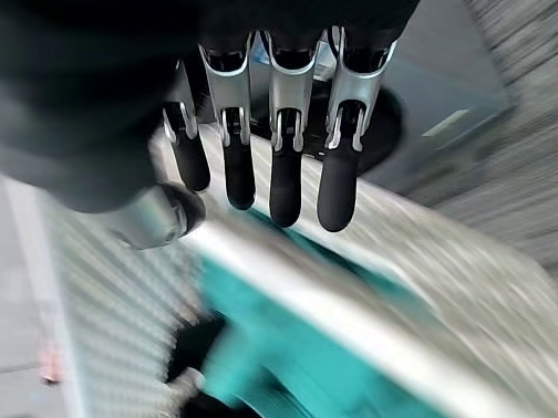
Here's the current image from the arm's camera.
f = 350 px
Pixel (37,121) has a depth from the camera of 6 cm.
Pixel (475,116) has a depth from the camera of 71 cm.
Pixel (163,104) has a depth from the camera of 8 cm.
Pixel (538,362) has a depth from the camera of 17 cm.
